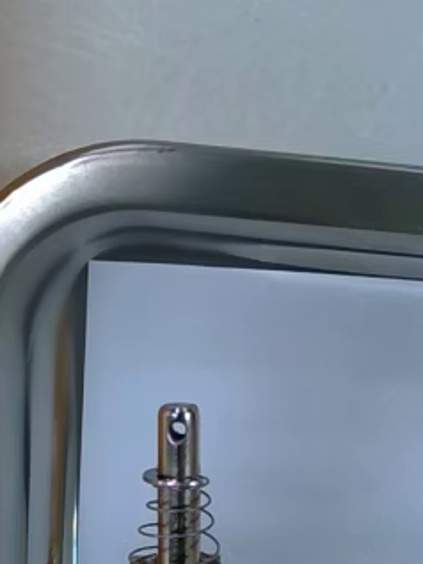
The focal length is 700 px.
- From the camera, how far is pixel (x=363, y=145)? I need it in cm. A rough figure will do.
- The depth is 16 cm.
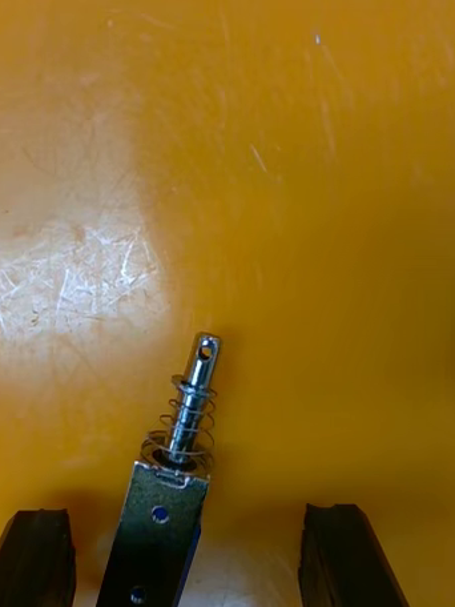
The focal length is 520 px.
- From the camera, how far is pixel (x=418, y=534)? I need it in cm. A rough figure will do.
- The depth is 11 cm.
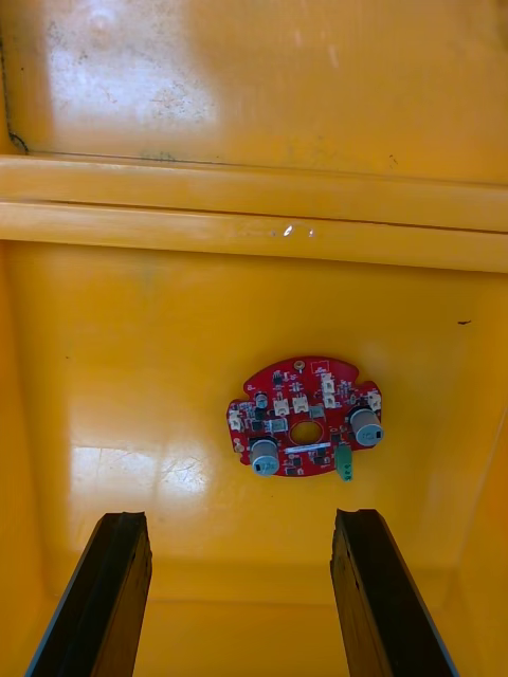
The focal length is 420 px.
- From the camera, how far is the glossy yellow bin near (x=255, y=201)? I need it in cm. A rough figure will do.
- The depth is 16 cm.
